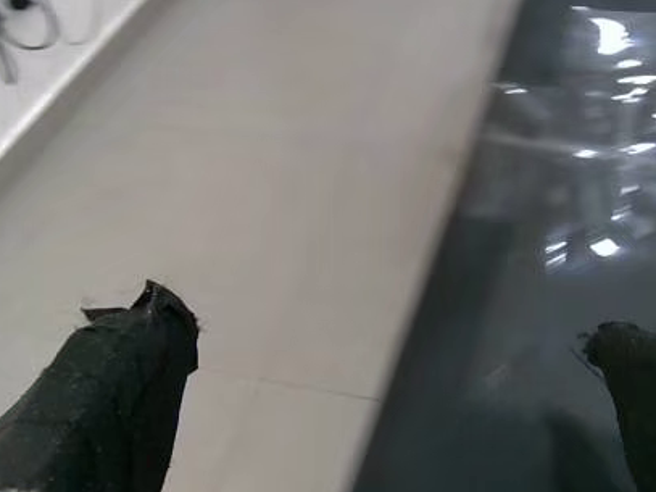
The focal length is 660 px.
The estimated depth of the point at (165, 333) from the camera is 93 millimeters.
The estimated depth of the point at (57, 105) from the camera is 1225 millimeters.
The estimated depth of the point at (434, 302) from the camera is 163 millimeters.
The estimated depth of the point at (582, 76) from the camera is 221 millimeters.
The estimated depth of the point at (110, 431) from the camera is 72 millimeters.
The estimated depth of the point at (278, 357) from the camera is 863 millimeters.
